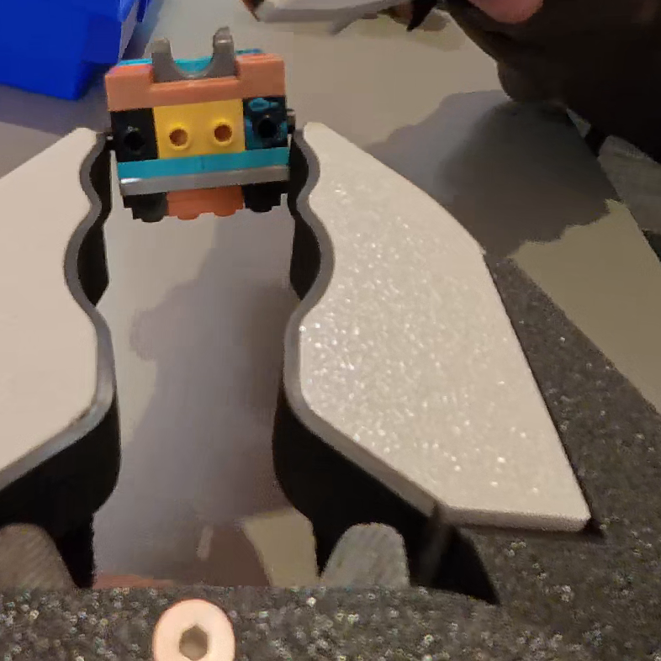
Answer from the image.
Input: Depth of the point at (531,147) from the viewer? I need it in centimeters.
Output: 42.0cm
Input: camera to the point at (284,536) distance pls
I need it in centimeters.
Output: 19.8cm
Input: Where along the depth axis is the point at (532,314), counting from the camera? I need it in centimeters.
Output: 9.1cm
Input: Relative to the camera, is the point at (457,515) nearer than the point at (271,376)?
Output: yep
